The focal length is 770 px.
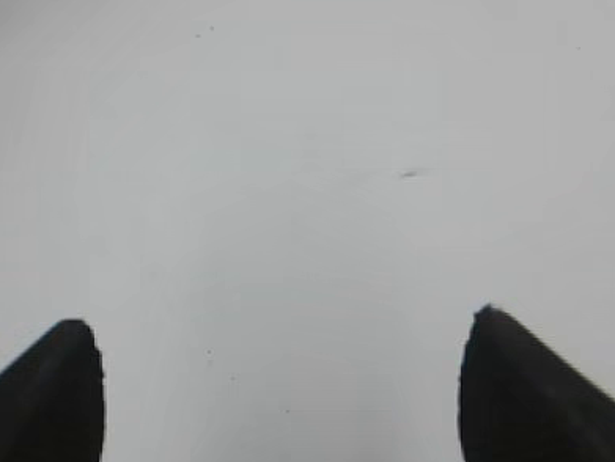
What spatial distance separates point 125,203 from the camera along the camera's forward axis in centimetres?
37.0

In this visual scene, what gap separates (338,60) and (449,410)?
20.3cm

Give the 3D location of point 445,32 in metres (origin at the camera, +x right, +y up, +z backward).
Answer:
(0.080, 0.115, -0.446)

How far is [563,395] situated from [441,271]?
272 millimetres

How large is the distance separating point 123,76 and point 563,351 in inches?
10.25

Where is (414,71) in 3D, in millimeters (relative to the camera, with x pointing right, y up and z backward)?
(59, 89, -428)

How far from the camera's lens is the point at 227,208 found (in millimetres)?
372

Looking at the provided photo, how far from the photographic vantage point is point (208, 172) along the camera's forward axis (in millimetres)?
382

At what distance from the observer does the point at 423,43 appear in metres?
0.440

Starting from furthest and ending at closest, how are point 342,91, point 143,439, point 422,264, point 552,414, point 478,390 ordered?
point 342,91 → point 422,264 → point 143,439 → point 478,390 → point 552,414

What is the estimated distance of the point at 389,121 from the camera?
408 millimetres

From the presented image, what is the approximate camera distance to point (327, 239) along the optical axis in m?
0.367

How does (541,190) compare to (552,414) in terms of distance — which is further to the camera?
(541,190)

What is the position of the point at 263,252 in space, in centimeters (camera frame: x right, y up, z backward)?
(-2.1, -1.0, -36.1)

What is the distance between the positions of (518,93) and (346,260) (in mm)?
146

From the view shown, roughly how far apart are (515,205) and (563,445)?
1.024ft

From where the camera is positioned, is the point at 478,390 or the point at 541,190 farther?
the point at 541,190

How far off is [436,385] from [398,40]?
20.6 cm

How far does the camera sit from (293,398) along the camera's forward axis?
326 mm

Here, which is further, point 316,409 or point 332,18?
point 332,18

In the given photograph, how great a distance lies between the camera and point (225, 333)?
338mm

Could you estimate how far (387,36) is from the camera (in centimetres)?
44.1

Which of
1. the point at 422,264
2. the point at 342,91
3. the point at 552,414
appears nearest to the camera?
the point at 552,414
